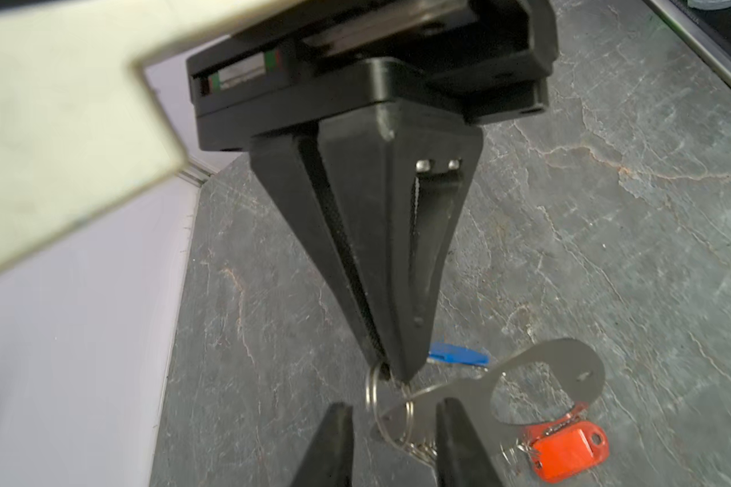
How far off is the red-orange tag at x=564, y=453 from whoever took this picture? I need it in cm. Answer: About 24.6 cm
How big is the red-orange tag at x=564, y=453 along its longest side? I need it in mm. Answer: About 50 mm
